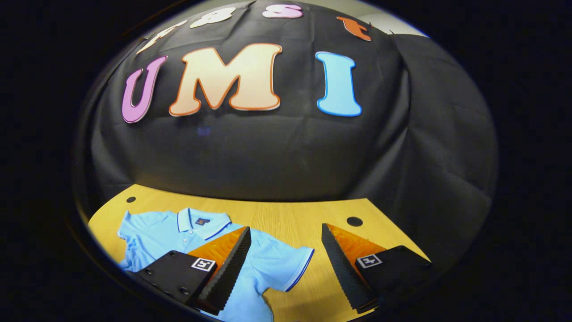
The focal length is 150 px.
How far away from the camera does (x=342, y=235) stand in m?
0.110

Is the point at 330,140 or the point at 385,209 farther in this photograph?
the point at 385,209

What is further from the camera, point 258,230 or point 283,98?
point 283,98

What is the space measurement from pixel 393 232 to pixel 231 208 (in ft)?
1.756

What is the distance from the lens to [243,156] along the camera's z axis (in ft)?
1.367

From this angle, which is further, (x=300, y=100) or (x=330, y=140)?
(x=330, y=140)

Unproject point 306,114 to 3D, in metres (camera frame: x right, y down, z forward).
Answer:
(0.062, -0.171, 0.402)

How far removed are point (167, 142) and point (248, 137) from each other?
11.69 inches

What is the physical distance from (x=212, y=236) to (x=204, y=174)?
236 mm

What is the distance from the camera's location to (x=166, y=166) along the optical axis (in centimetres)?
38.4

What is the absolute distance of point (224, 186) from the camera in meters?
0.447

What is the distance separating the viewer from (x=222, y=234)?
0.292 meters

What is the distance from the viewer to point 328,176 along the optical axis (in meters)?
0.492

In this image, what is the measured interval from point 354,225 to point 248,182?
0.373 m

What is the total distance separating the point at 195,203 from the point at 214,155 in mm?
209

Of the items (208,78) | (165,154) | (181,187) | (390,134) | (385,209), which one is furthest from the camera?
(385,209)

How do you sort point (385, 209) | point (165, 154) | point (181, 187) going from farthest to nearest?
point (385, 209) → point (181, 187) → point (165, 154)

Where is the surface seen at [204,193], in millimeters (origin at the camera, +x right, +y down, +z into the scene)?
(-295, 120, 449)

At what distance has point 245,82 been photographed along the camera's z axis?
343 millimetres

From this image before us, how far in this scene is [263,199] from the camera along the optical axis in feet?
1.595

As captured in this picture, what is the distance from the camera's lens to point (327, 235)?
0.415ft

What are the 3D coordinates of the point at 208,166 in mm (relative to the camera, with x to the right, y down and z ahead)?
(-252, 5, 412)

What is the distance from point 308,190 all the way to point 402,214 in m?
0.606
